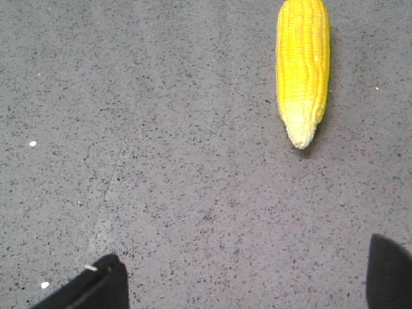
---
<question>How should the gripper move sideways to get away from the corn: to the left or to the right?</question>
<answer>left</answer>
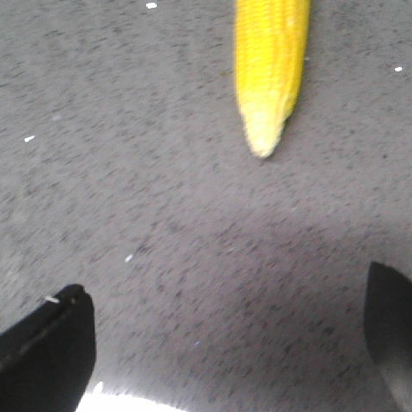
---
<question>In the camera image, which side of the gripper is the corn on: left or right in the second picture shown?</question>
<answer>right</answer>
